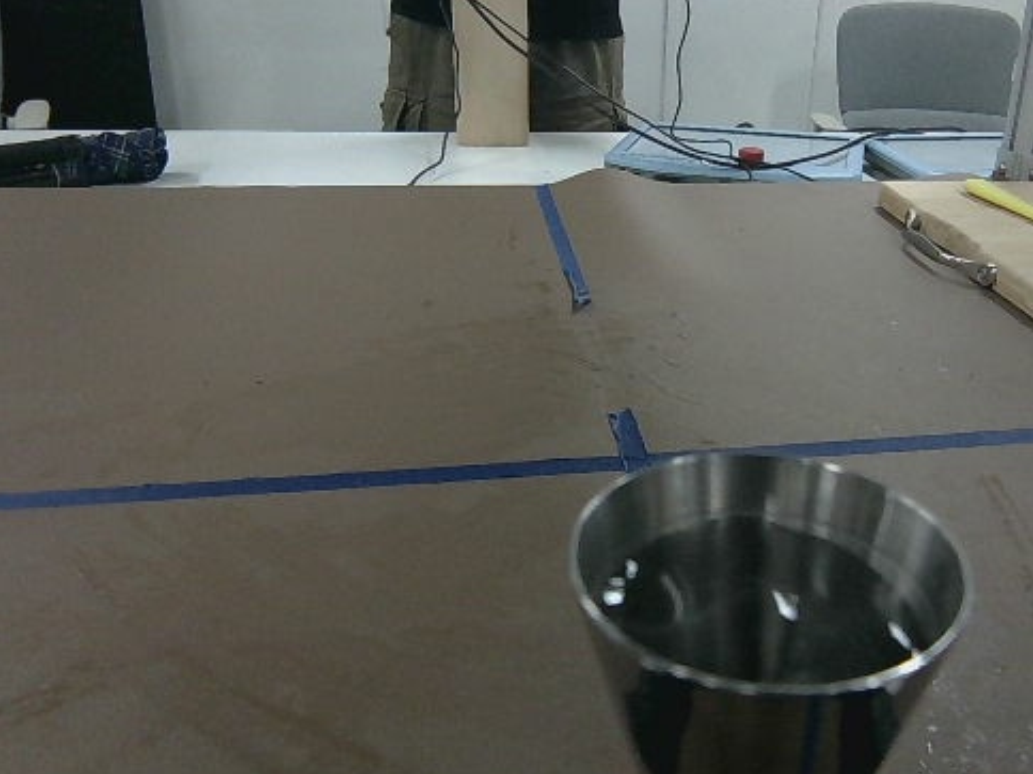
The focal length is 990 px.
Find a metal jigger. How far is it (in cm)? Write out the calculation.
Location: (733, 738)
Edges: (592, 634), (957, 634)
Span in the image = 957 - 592 = 365 px
Physical span ≈ 6.1 cm
Distance = focal length · physical span / span in the image = 990 · 6.1 / 365 = 16.5 cm
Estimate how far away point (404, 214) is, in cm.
64.6
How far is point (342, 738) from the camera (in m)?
0.237
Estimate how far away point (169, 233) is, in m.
0.588
